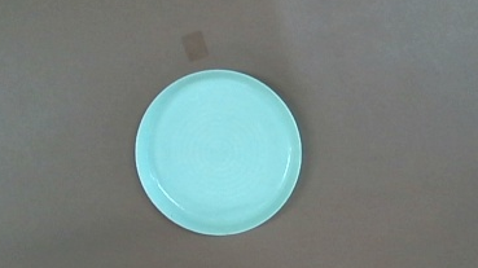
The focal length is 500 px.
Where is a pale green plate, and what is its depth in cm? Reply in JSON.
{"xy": [219, 153], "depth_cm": 57.4}
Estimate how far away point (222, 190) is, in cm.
57.8
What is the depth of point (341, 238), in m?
0.585
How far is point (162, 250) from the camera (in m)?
0.586
